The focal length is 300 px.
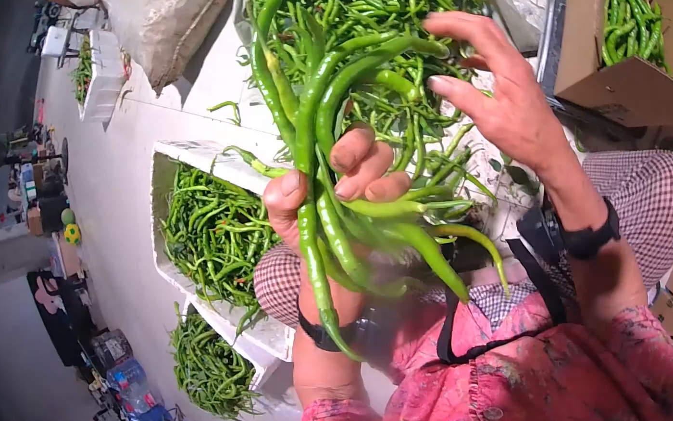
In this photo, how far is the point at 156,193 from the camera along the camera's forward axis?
2.662ft

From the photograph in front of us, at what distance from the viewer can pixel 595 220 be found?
18.2 cm

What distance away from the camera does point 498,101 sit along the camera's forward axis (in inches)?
7.13

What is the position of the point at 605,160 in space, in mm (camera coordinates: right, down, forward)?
(447, -77, 336)

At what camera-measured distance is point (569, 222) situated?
0.199 meters

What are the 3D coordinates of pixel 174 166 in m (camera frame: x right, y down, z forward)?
(-0.530, -0.128, 0.844)

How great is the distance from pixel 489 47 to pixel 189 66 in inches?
45.89

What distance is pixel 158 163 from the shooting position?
2.546 feet

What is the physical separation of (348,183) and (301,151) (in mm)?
37

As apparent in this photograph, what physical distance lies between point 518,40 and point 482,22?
449 millimetres

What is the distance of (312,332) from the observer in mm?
282

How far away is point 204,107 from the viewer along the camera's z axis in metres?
0.944

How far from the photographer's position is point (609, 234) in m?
0.177

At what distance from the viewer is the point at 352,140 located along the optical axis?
17.9 cm

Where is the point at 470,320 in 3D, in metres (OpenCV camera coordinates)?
(0.173, 0.151, 0.346)

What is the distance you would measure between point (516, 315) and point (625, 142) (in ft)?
1.668
